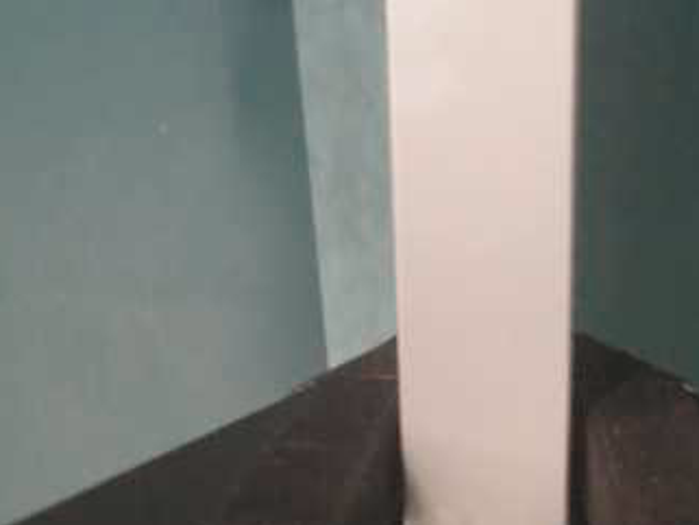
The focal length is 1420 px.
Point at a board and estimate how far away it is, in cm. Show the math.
Pixel: (477, 79)
Endpoints: (395, 264), (571, 264)
Size in the image = 571 - 395 = 176 px
Physical size ≈ 1.4 cm
Distance from the camera = focal length · physical size / size in the image = 1420 · 1.4 / 176 = 11.3 cm
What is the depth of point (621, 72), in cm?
18.3
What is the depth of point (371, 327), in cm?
19.8
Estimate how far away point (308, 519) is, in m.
0.09
